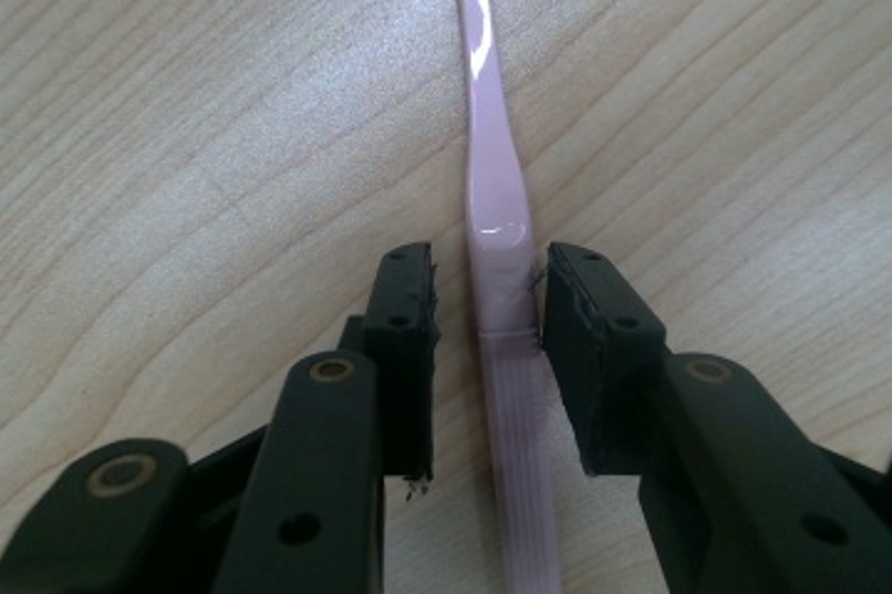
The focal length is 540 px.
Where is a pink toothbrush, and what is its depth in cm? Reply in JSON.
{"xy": [496, 186], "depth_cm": 10.5}
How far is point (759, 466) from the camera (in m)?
0.057
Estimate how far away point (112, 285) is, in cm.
10.9
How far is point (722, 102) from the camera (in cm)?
10.7
